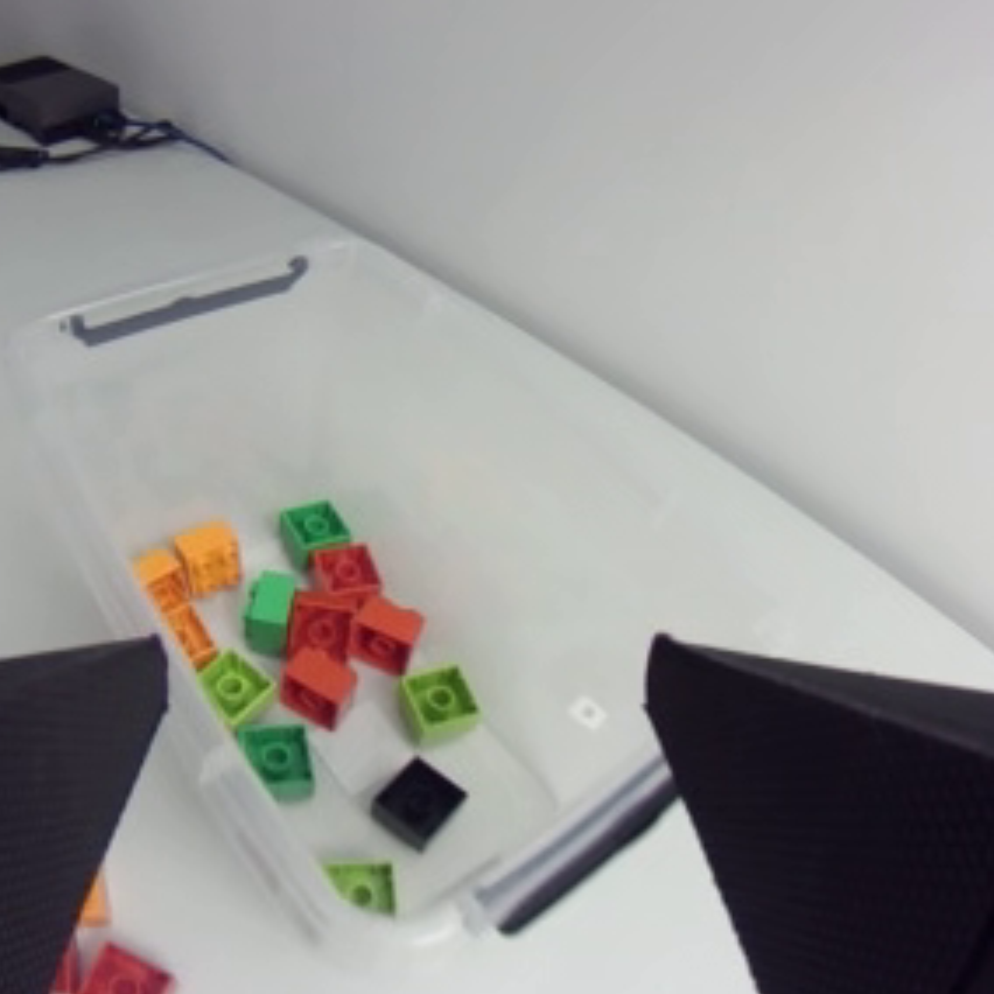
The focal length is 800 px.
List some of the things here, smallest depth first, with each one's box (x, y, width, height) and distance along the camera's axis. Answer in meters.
- green toy brick: [326, 861, 70, 56], 0.299 m
- clear plastic bin: [14, 242, 784, 717], 0.330 m
- green toy brick: [238, 724, 77, 78], 0.338 m
- red toy brick: [280, 648, 77, 80], 0.361 m
- green toy brick: [200, 651, 73, 77], 0.364 m
- lime green toy brick: [399, 665, 81, 81], 0.374 m
- orange toy brick: [287, 592, 73, 70], 0.391 m
- green toy brick: [245, 570, 53, 84], 0.392 m
- orange toy brick: [350, 595, 74, 81], 0.393 m
- orange toy brick: [133, 550, 56, 62], 0.394 m
- orange toy brick: [175, 522, 67, 76], 0.411 m
- red toy brick: [308, 542, 74, 53], 0.421 m
- green toy brick: [280, 500, 74, 70], 0.446 m

